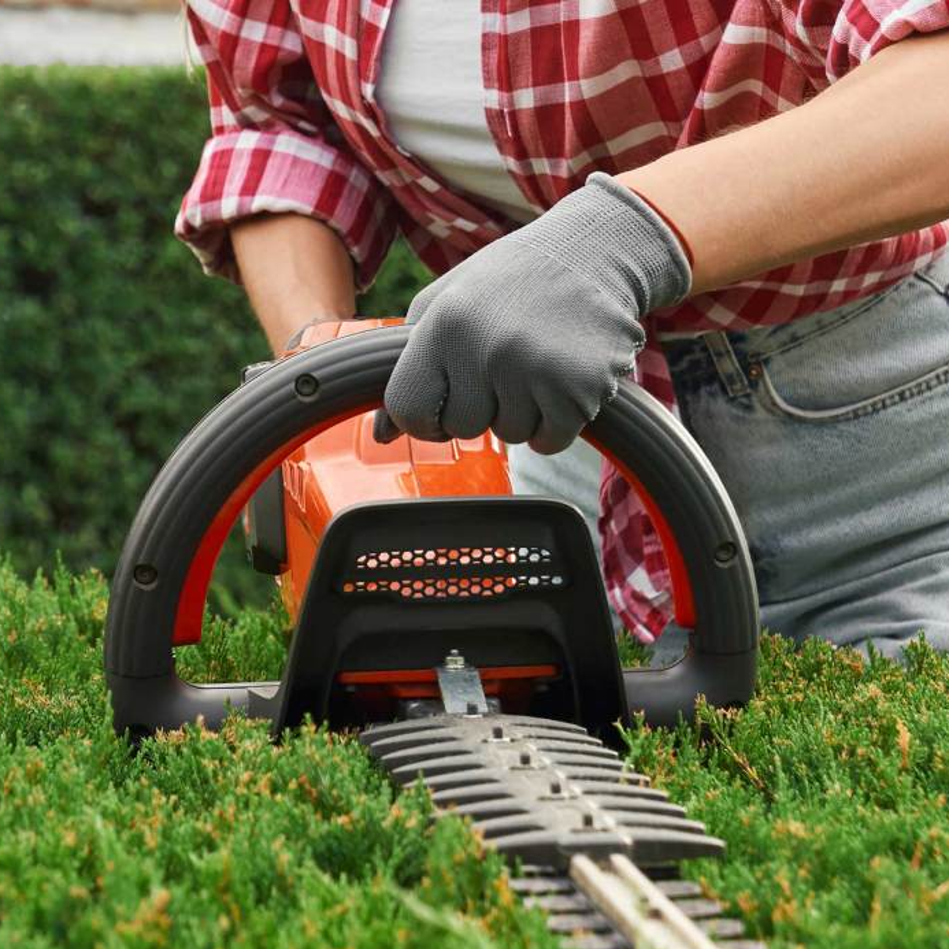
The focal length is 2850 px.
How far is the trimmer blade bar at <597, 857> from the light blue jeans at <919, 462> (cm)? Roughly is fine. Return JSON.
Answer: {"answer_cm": 44}
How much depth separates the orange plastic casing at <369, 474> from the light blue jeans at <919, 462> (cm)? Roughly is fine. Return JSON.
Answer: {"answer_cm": 18}
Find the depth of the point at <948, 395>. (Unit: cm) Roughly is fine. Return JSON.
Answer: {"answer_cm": 120}
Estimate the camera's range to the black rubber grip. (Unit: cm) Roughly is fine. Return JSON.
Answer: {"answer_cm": 91}
